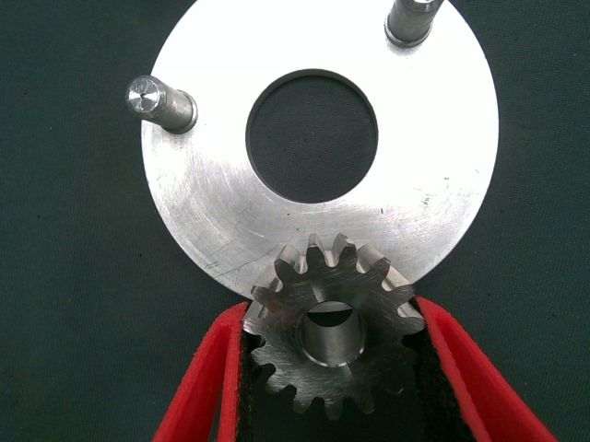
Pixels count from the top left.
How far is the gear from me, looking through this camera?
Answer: approximately 9 cm
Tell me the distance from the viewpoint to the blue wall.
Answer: blue wall not found
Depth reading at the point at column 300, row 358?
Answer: approximately 8 cm
